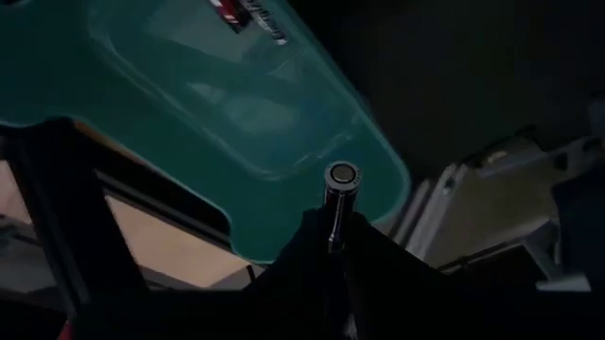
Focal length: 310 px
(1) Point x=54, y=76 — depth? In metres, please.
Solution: about 0.132 metres
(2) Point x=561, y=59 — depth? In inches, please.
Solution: about 6.4 inches
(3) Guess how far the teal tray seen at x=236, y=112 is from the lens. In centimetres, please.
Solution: about 17.6 centimetres
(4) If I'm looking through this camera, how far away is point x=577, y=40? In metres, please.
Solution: about 0.155 metres
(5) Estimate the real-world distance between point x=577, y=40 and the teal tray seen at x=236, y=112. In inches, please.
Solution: about 7.2 inches
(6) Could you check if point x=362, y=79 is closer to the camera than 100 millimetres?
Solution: no
